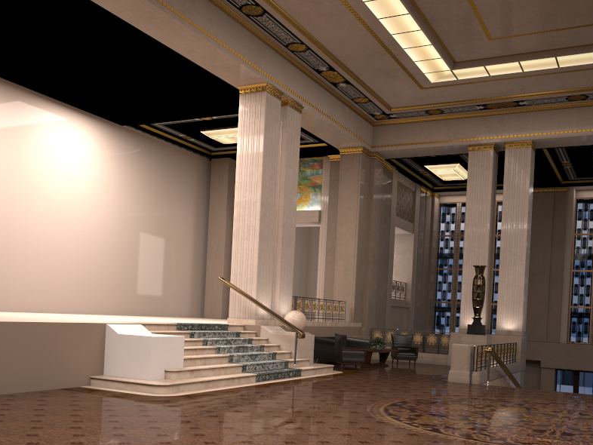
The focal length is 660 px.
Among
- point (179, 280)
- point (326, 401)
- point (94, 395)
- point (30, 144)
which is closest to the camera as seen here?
point (94, 395)

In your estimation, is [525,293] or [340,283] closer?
[525,293]

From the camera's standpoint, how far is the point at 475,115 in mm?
19536

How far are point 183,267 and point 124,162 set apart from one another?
4.06 meters

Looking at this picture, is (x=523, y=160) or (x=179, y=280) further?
(x=179, y=280)

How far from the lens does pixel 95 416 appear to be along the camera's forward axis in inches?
283

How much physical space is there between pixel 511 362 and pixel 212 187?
36.7ft

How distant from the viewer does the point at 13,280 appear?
15766 millimetres

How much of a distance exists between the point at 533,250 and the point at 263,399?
59.2 ft

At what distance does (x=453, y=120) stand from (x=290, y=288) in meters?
7.44

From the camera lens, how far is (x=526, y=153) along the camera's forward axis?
18884 millimetres

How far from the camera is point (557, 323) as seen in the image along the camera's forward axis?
24004 mm

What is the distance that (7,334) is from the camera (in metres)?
8.67

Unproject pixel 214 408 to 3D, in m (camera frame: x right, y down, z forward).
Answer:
(-1.05, 2.36, 8.25)

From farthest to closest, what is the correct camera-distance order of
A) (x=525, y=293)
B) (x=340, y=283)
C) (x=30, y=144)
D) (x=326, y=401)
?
(x=340, y=283), (x=525, y=293), (x=30, y=144), (x=326, y=401)

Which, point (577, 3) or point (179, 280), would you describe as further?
point (179, 280)

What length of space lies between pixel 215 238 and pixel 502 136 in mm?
9533

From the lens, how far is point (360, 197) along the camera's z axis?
20.3m

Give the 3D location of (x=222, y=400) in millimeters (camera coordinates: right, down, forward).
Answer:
(-1033, 2477, 9072)

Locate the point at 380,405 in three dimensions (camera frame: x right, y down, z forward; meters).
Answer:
(1.23, 2.65, 9.42)

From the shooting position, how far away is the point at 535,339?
24237 millimetres

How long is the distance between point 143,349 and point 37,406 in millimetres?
2335

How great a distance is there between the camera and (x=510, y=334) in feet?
59.9
